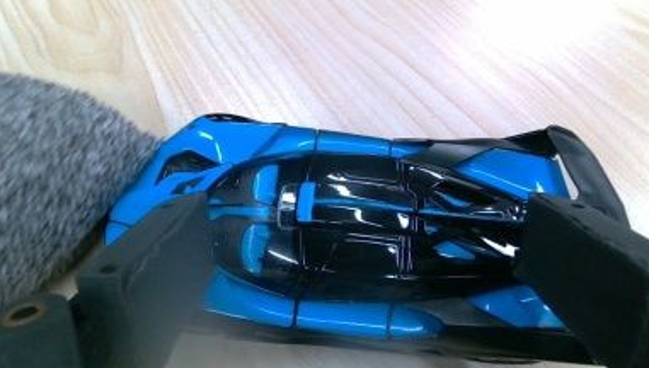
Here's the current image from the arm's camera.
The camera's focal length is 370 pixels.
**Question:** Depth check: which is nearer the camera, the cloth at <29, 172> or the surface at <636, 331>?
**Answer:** surface at <636, 331>

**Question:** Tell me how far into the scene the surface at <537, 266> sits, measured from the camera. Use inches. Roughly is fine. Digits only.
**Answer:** 3

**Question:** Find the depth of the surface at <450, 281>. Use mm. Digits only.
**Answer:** 93

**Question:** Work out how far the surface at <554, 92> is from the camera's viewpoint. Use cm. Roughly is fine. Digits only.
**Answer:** 17

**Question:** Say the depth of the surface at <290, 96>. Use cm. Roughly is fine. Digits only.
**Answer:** 16

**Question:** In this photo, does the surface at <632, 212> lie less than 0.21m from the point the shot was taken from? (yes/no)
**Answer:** yes

